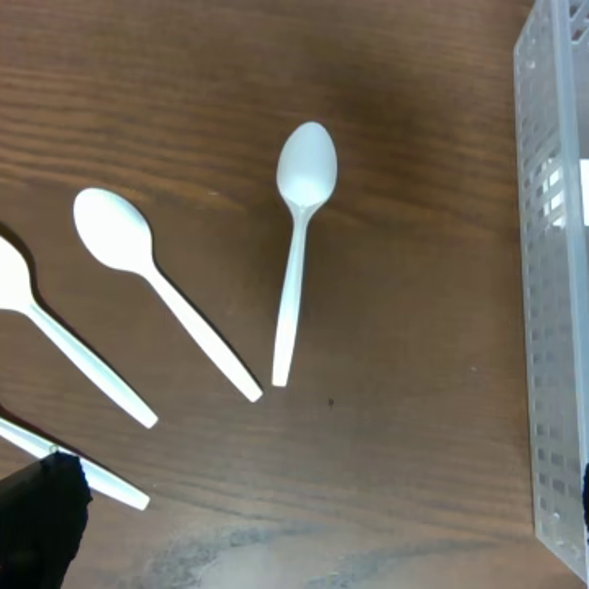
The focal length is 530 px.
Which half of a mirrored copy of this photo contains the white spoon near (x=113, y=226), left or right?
right
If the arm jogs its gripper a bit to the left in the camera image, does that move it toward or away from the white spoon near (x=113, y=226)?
toward
